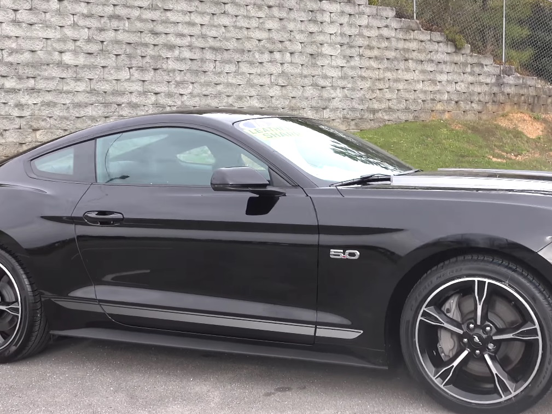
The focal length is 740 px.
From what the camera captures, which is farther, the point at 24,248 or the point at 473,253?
the point at 24,248

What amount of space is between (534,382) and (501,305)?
36 cm

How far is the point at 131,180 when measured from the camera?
421cm

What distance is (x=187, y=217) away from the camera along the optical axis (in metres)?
3.91

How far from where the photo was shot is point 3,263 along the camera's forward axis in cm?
437

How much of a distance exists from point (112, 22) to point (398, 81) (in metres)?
6.78

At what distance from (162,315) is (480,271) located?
5.58 feet

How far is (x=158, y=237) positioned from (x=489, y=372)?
1.82 meters

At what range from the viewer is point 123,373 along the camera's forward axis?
4.24 m

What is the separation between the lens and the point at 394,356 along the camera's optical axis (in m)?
3.63

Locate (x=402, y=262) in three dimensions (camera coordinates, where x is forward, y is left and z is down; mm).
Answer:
(3450, -595, 259)

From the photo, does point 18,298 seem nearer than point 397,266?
No

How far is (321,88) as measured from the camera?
1631cm

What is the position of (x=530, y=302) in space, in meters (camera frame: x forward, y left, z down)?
(3.22, -1.12, 0.42)

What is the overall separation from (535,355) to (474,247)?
21.5 inches

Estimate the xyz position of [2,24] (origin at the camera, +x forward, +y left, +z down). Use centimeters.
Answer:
(1314, 477, -318)

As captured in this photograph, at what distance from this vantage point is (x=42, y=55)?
13.5m

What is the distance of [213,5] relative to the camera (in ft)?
49.4

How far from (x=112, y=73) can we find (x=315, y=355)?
37.6 feet

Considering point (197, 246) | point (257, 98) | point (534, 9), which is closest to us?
point (197, 246)

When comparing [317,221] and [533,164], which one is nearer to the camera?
[317,221]

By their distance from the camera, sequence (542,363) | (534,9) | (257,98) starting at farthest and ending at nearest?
(534,9)
(257,98)
(542,363)

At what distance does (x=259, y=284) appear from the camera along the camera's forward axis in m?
3.75
